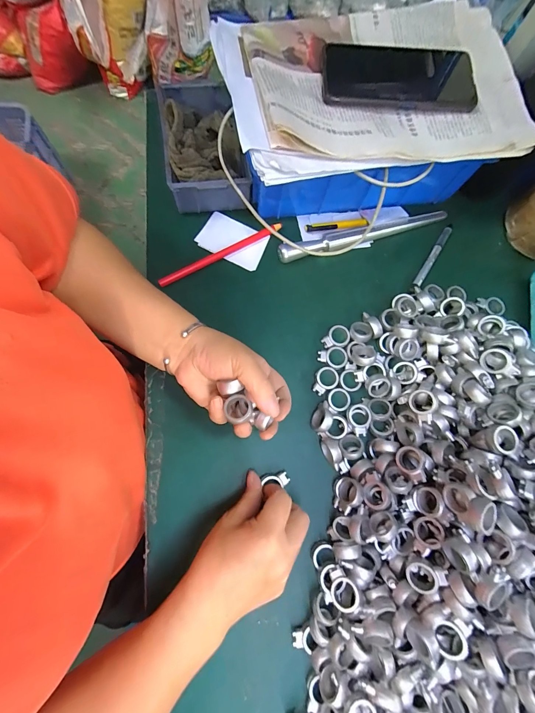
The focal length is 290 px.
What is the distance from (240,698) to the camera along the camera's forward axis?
27.0 centimetres

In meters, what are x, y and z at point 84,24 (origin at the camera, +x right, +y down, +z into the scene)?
(-0.712, -1.291, 1.143)

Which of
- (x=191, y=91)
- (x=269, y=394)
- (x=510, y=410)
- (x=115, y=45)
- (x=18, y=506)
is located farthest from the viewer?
(x=115, y=45)

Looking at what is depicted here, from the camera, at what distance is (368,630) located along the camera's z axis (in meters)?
0.26

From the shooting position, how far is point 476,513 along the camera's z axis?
0.24 metres

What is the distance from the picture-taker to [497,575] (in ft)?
0.76

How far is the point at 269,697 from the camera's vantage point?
0.27 m

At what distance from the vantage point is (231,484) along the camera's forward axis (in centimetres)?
31.3

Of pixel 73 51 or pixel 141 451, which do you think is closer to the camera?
pixel 141 451

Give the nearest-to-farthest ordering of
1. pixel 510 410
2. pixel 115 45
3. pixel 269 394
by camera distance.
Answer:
pixel 269 394 → pixel 510 410 → pixel 115 45

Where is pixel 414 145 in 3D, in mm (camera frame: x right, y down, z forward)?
(151, -217, 303)

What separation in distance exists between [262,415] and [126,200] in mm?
1360

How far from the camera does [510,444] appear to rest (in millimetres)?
275

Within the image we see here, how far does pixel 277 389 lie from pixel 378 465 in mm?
135

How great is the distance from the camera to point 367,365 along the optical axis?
331 mm

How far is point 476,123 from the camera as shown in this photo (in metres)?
0.31

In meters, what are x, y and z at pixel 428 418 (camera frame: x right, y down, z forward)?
(0.160, 0.062, 0.292)

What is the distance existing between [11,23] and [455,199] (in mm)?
2342

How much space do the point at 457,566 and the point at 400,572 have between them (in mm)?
54

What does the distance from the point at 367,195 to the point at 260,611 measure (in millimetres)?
480

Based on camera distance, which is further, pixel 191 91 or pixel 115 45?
pixel 115 45

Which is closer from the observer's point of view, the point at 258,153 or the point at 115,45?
the point at 258,153

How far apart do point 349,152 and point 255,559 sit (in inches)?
14.72
